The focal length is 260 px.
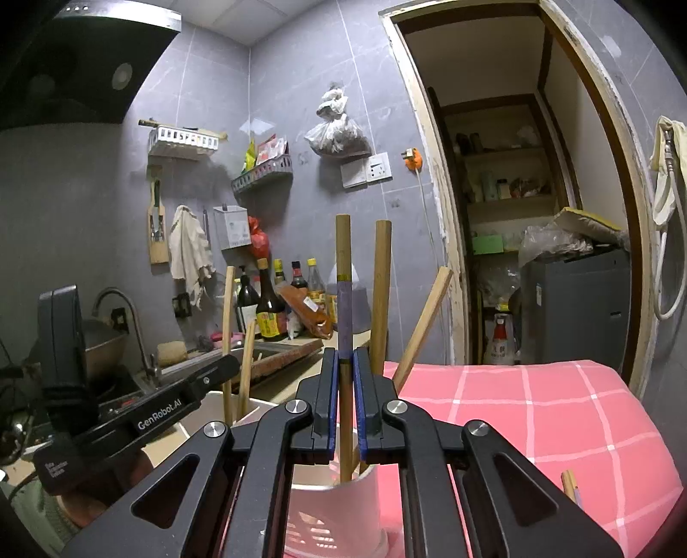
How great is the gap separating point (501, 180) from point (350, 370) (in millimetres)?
2074

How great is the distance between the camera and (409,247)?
2.517ft

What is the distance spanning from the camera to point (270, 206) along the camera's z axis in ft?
3.363

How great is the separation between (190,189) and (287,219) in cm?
39.9

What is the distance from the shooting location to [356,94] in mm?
754

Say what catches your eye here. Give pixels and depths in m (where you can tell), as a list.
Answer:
- loose utensil (571, 485)
- purple band (344, 301)
- white slotted holder (339, 507): 0.105 m

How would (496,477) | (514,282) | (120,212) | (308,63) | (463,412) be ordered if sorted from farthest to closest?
(514,282)
(308,63)
(120,212)
(463,412)
(496,477)

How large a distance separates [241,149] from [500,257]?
5.815 feet

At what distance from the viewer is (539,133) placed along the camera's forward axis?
1298 millimetres

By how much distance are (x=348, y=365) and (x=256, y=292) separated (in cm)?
84.8

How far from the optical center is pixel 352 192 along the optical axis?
83.0cm

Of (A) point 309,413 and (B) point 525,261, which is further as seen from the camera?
(B) point 525,261

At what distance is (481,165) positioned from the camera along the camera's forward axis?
5.402 ft

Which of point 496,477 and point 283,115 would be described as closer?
point 496,477

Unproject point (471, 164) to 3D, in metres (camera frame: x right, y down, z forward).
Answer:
(0.995, -0.930, 1.680)

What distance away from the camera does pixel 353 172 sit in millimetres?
808

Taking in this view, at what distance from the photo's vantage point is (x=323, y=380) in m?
0.096

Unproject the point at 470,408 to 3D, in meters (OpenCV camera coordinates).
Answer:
(0.172, 0.162, 0.295)
